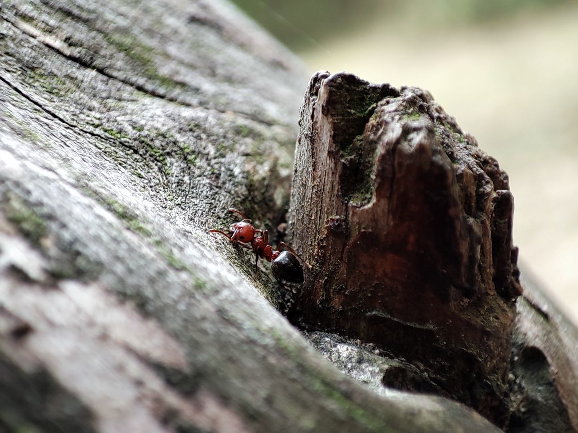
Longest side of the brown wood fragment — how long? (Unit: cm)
1.8
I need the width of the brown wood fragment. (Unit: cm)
1.1
